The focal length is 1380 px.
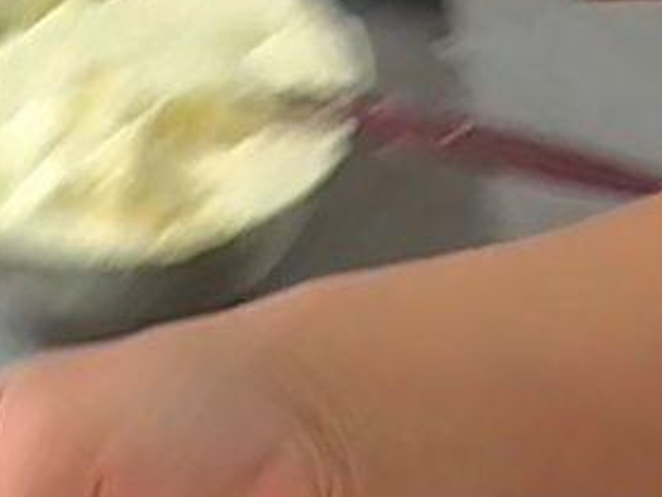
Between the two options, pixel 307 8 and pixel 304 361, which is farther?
pixel 307 8

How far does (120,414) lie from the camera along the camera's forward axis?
264 mm

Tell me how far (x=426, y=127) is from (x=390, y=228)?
60mm

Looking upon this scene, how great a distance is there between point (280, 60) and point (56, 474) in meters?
0.549

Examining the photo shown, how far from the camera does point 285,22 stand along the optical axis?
2.634 ft

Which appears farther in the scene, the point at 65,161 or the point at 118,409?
the point at 65,161

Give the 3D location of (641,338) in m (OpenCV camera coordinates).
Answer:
(0.075, 0.022, 0.339)

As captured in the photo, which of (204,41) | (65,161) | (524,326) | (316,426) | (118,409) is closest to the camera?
(118,409)

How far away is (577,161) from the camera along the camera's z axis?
28.95 inches

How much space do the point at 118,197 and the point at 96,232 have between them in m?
0.023

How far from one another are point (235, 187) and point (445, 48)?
31.4 centimetres

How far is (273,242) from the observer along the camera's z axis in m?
0.791

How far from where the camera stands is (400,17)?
3.270 ft

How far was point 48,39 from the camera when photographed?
0.796 m

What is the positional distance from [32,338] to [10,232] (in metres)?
0.107

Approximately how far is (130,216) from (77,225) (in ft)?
0.088

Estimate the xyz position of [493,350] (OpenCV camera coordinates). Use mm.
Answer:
(38, 24, 327)

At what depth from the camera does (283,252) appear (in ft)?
2.595

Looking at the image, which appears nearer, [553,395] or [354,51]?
[553,395]

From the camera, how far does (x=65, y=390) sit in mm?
263

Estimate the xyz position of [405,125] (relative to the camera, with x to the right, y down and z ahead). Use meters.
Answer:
(0.040, -0.066, 0.759)

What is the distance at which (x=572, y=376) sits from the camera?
13.00 inches

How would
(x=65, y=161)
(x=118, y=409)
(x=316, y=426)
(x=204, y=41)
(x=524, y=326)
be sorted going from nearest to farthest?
1. (x=118, y=409)
2. (x=316, y=426)
3. (x=524, y=326)
4. (x=65, y=161)
5. (x=204, y=41)
